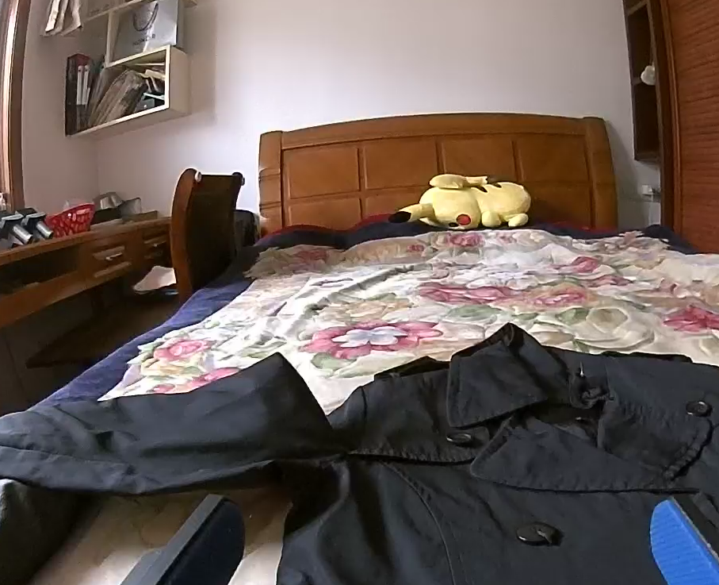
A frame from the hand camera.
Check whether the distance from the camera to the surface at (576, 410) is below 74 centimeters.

Yes

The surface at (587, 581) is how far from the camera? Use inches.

7.8 inches

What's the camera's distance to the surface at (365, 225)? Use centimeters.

171.6 centimeters

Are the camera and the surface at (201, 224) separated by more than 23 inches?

Yes

